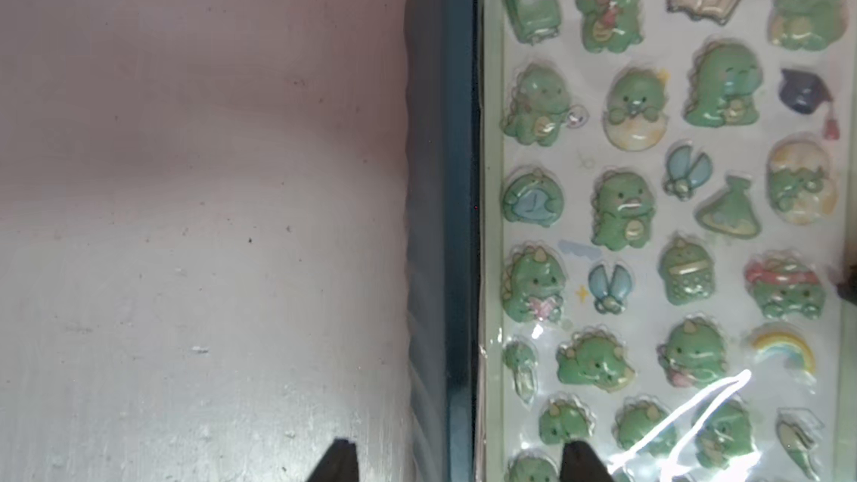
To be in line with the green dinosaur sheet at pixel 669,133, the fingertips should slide 0.056 m to the right.
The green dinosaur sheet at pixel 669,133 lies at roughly 0.132 m from the camera.
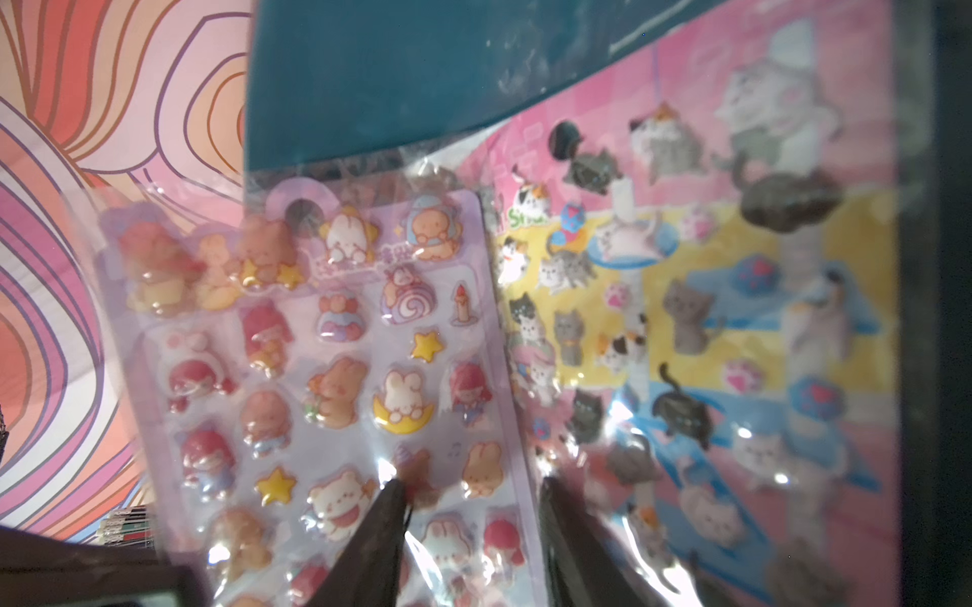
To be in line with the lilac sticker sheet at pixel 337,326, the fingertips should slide 0.040 m to the left.
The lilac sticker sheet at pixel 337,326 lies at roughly 0.101 m from the camera.
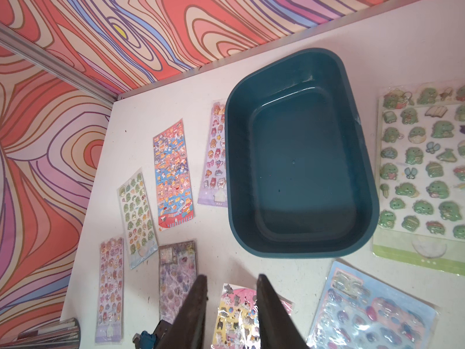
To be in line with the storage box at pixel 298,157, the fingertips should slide 0.104 m to the right.
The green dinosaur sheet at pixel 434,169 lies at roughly 0.222 m from the camera.
